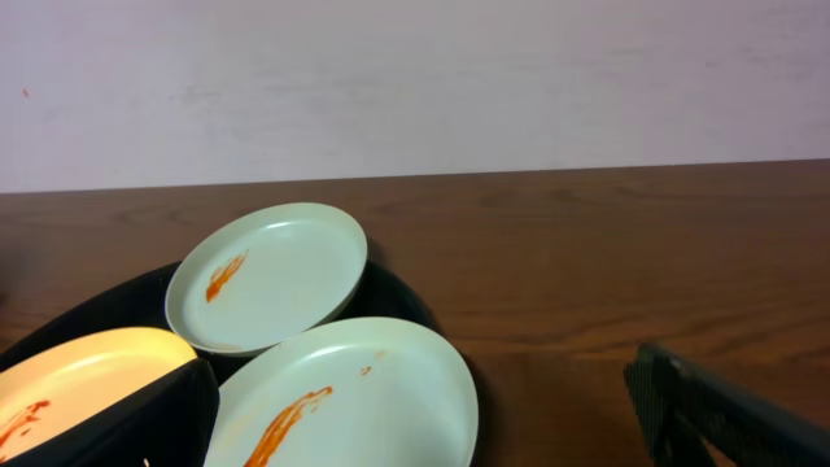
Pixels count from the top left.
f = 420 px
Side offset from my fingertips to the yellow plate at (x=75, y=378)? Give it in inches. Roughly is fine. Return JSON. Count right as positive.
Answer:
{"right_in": -10}
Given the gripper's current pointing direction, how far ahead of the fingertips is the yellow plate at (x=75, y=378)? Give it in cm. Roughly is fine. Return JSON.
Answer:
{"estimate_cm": 17}
